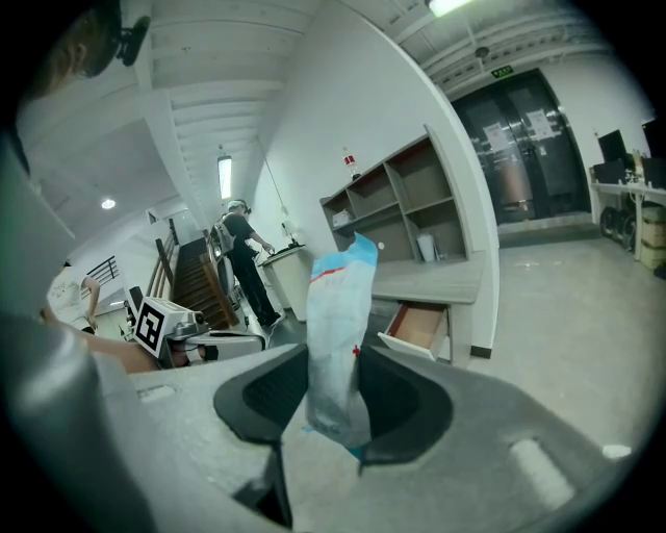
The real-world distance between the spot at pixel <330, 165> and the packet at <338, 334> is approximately 132 cm.
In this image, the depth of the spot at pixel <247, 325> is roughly 191 cm.
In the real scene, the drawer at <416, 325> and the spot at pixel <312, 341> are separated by 59 cm, point to point.
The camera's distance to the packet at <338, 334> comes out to 9 cm.
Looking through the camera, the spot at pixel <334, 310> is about 9 cm away.
